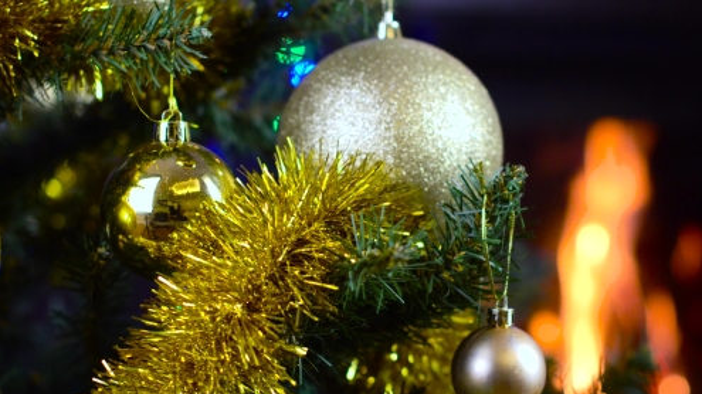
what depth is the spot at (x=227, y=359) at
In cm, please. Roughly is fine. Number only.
40
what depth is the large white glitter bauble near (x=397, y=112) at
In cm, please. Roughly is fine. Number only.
49
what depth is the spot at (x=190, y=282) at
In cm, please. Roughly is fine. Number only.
41
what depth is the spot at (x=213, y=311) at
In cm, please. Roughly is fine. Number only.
41
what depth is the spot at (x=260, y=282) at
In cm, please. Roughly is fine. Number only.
41
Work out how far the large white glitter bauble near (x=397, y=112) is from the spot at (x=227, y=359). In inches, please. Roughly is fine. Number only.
6
